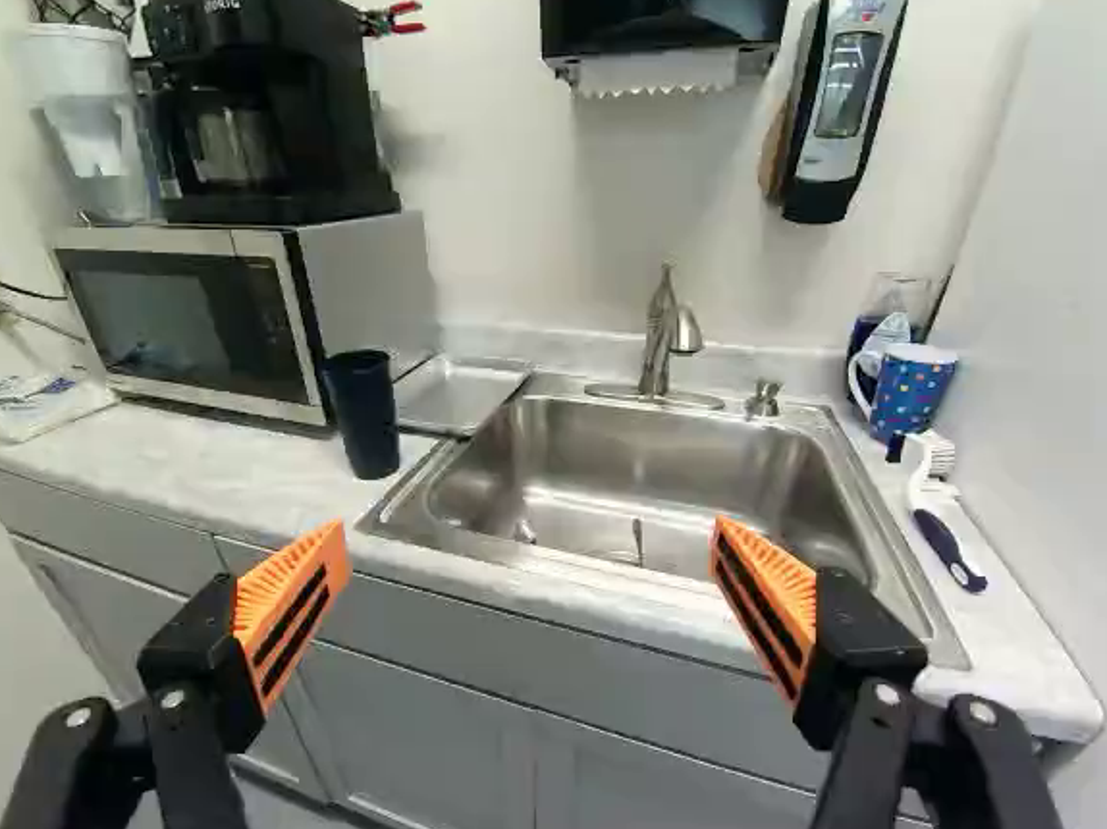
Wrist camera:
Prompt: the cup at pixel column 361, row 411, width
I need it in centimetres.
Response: It measures about 7.8 centimetres.

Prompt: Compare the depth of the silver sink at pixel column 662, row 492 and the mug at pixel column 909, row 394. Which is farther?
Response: The silver sink.

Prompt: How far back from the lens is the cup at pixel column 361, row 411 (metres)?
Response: I'd estimate 0.605 metres.

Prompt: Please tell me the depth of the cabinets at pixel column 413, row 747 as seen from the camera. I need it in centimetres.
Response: I'd estimate 69.8 centimetres.

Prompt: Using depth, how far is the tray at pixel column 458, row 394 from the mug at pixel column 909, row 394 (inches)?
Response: The distance is about 28.5 inches.

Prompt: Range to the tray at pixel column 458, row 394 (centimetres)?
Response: 88.3 centimetres, roughly.

